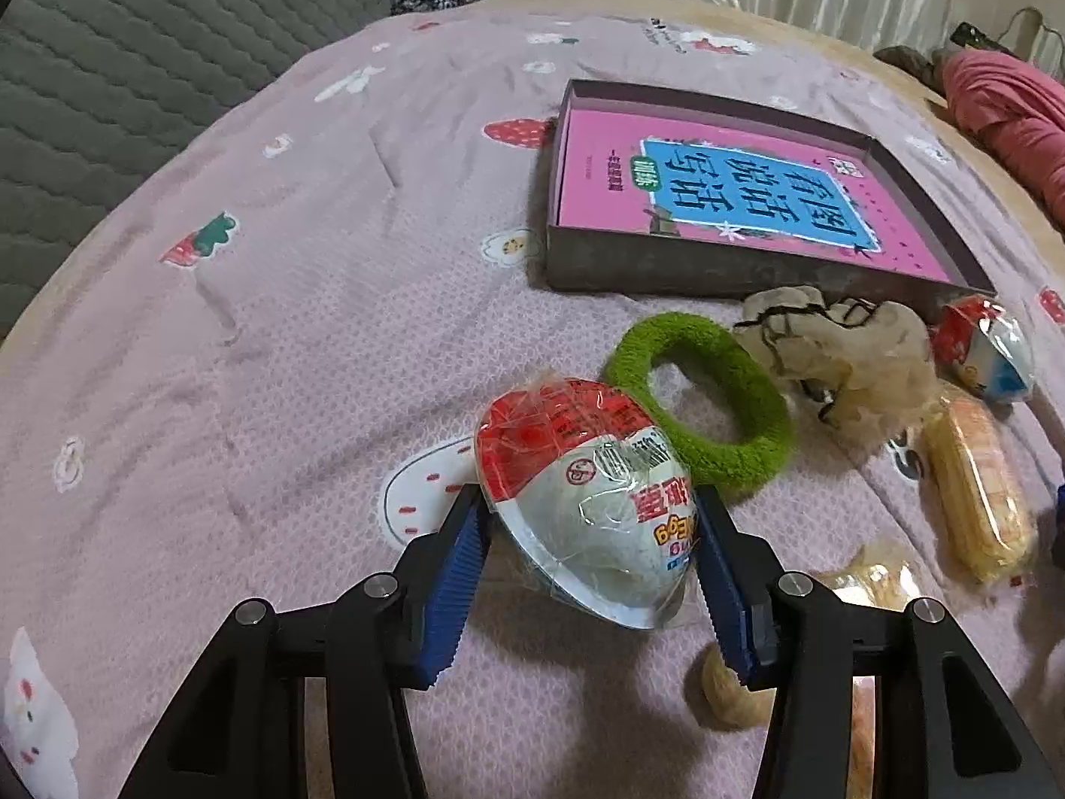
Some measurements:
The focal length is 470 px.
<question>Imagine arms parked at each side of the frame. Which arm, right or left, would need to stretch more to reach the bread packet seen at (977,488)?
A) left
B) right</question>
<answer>A</answer>
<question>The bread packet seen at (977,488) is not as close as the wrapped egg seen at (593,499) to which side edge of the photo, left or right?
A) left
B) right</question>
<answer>A</answer>
